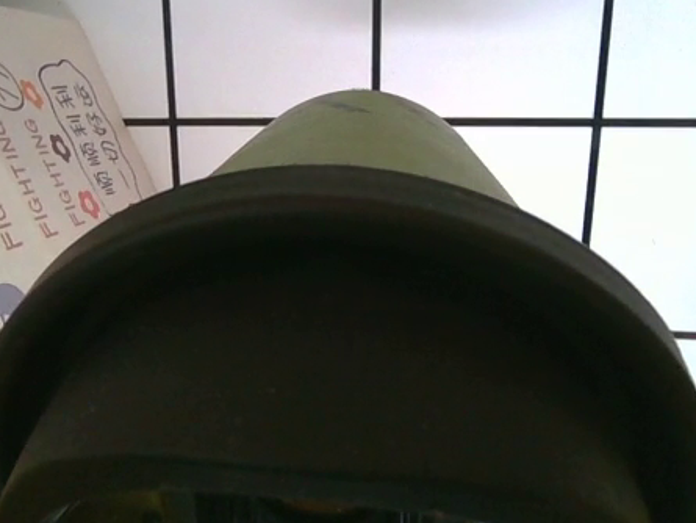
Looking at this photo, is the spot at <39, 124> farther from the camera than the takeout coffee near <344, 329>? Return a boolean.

True

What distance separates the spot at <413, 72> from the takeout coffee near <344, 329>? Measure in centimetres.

I get 24.9 cm.

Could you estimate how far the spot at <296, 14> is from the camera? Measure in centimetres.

That's 28.1 cm.

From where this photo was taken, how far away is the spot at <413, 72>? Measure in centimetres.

28.3 cm.

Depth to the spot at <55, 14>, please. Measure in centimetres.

It's about 29.0 cm away.

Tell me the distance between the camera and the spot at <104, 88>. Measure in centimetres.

Estimated at 29.3 cm.

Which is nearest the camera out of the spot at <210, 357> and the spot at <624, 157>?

Pretty sure it's the spot at <210, 357>.

